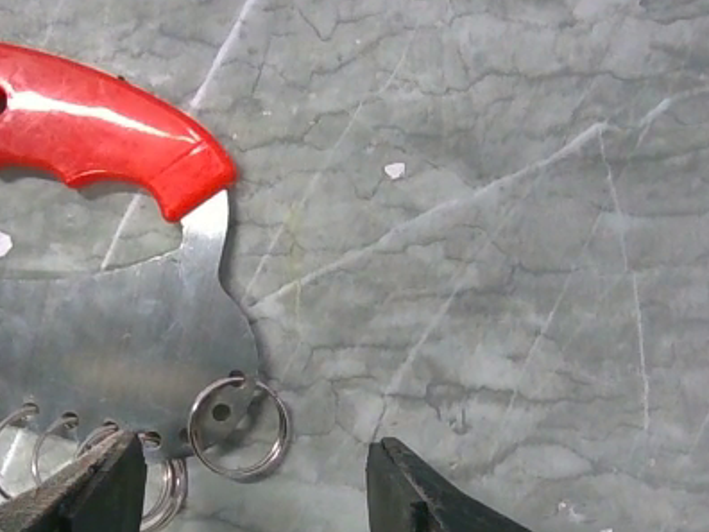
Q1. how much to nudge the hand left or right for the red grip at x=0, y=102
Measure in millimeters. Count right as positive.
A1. -64

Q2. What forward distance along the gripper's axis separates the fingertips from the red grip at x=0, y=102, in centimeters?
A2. 7.2

